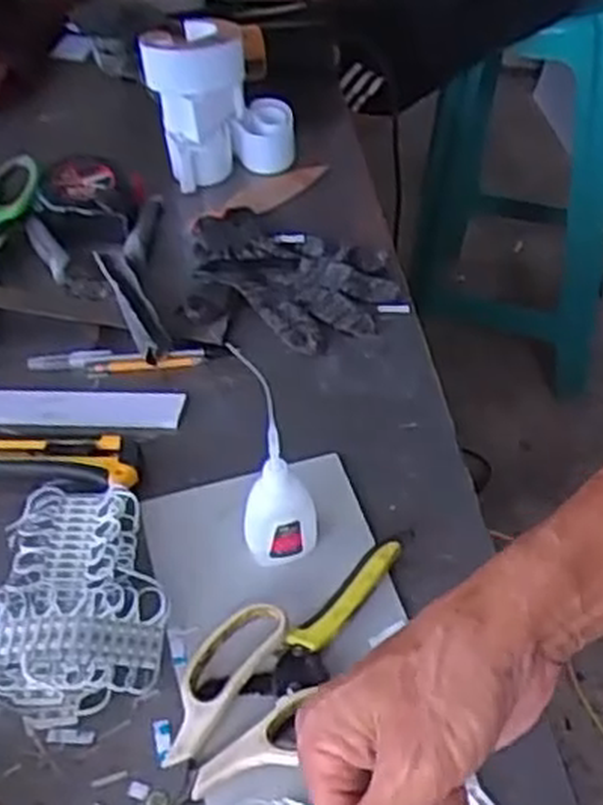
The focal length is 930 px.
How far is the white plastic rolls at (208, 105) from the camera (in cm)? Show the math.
Edges: (205, 17), (255, 175)
Physical size ≈ 15.4 cm
Size in the image = √((255 − 205)² + (175 − 17)²) = 166 px
Distance from the camera = focal length × physical size ÷ size in the image = 930 × 15.4 ÷ 166 = 86.3 cm
